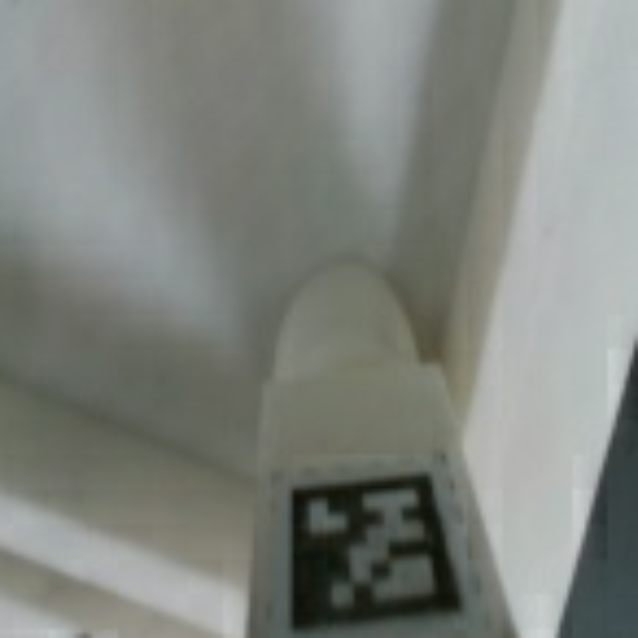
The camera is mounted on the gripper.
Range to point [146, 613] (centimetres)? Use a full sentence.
Measured from the camera, point [146, 613] is 13.7 centimetres away.
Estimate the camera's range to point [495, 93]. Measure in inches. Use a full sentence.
The distance between the lens and point [495, 93] is 5.7 inches.
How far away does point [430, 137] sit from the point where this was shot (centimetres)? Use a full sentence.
Point [430, 137] lies at roughly 14.5 centimetres from the camera.
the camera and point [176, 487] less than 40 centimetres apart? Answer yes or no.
yes
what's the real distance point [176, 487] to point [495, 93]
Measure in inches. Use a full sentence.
The Euclidean distance from point [176, 487] to point [495, 93] measures 3.2 inches.
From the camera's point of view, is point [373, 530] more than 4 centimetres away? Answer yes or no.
yes
